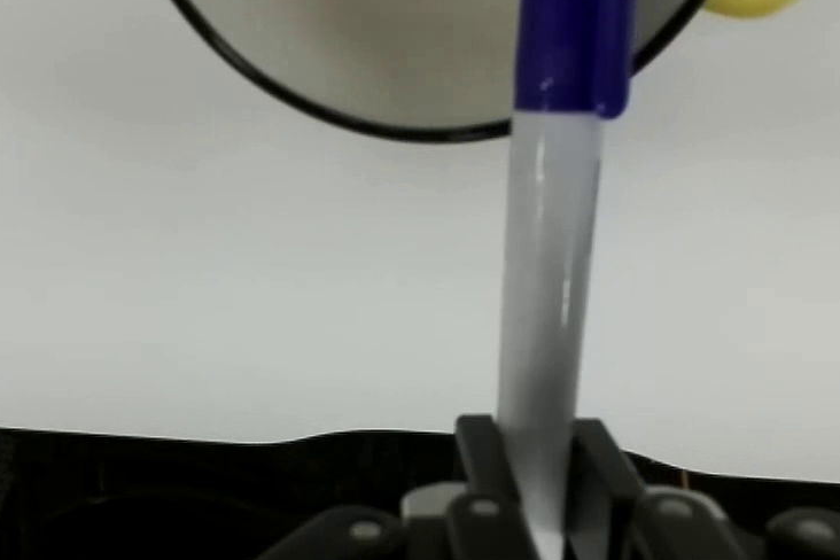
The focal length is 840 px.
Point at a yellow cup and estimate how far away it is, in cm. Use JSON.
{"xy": [381, 51], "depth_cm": 17.6}
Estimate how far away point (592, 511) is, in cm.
15.4
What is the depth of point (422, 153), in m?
0.290
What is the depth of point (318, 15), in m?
0.169
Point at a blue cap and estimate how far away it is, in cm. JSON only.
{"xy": [574, 38], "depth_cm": 13.2}
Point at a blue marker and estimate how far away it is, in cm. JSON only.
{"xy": [550, 255], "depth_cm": 14.6}
